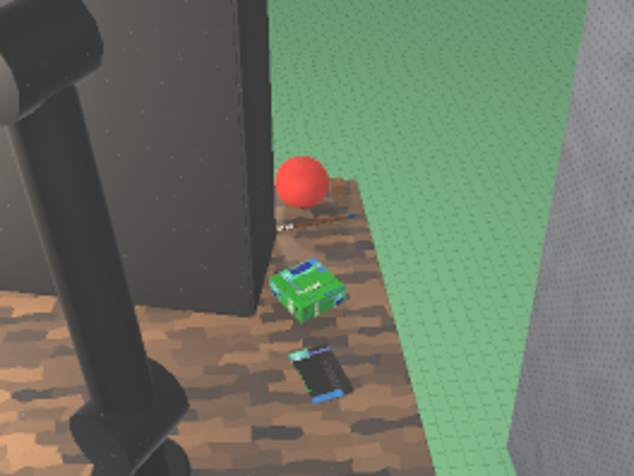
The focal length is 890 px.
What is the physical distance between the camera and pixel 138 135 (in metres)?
1.044

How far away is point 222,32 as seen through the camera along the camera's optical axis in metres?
0.942

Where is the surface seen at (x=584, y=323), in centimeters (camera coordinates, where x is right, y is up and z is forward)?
(42.2, -13.3, 146.2)

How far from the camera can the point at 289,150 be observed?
2.848 meters

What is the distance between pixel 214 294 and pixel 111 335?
37.8 centimetres

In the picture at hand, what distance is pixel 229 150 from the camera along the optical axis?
1.040m

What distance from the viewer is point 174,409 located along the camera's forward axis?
913mm

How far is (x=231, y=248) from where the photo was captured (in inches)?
44.75

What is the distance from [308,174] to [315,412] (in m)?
0.400

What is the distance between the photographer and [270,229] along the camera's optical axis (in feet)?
4.194

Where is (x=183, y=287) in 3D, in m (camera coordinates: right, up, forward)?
(-0.179, -0.066, 1.192)

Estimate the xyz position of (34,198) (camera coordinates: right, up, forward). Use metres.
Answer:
(-0.237, 0.033, 0.730)

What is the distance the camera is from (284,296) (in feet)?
3.993

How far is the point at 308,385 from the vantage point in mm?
1120
